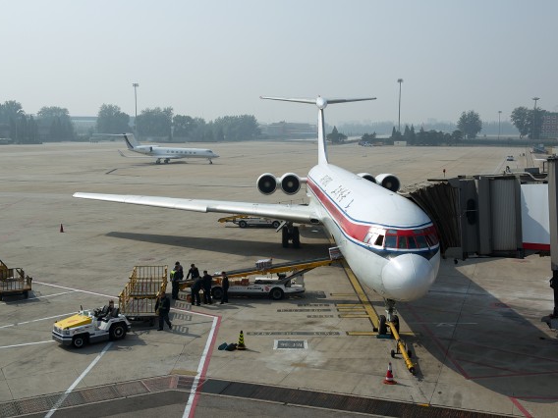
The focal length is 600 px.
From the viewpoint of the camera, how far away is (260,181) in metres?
35.1

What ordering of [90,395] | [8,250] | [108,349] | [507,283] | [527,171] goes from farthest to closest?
[8,250] → [507,283] → [527,171] → [108,349] → [90,395]

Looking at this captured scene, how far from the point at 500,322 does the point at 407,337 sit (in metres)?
3.62

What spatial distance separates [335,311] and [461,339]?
448 centimetres

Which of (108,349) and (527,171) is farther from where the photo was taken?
(527,171)

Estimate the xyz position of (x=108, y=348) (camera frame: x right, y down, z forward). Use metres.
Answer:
(-4.90, 4.03, 17.29)

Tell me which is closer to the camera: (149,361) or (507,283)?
(149,361)

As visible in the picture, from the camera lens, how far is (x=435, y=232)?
54.7 ft

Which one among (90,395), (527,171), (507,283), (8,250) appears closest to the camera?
(90,395)

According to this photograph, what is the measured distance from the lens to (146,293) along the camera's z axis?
827 inches

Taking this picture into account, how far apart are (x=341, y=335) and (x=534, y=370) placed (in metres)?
5.49

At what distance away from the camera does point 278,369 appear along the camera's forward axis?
15495 mm

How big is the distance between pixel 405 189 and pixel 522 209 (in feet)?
18.2

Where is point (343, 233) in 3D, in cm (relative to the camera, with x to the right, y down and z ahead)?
(214, 80, 1979)

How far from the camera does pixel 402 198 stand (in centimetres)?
1819

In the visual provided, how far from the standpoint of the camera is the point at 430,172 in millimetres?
78555

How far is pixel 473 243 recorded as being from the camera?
17.7 m

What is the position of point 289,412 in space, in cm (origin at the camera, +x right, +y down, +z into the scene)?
(23, 447, 1309)

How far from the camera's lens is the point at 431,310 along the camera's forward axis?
810 inches

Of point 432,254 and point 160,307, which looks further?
point 160,307

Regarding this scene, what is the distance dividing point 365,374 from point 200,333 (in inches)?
225

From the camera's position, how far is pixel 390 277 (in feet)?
50.2

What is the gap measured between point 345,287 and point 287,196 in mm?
28605
